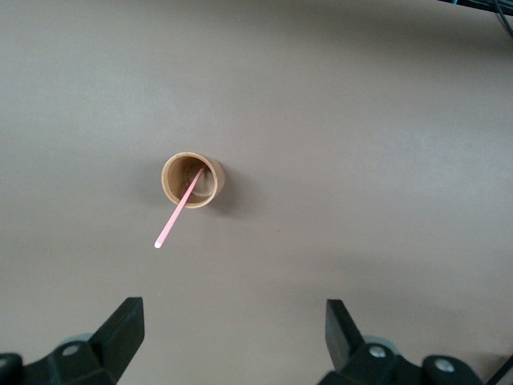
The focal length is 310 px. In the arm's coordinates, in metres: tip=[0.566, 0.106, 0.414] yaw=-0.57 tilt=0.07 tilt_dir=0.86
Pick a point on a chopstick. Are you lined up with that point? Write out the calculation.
Chopstick: pixel (178, 210)
Going straight down, the gripper lands at: (248, 215)
Error right in the picture: about -0.095 m
Error up in the picture: about 0.024 m
Picture right, in the arm's axes = (cos(yaw), sin(yaw)) = (cos(-0.57), sin(-0.57)) = (0.842, -0.540)
Picture up, in the arm's axes = (-sin(yaw), cos(yaw)) = (0.540, 0.842)
Move = error right * picture right + error up * picture up = -0.095 * (0.842, -0.540) + 0.024 * (0.540, 0.842) = (-0.067, 0.072) m
Goal = tip + move = (0.566, 0.106) + (-0.067, 0.072) = (0.499, 0.178) m
Distance to move = sqrt((-0.067)^2 + 0.072^2) = 0.098 m
Lined up (within 0.02 m)? 0.098 >= 0.02, so no
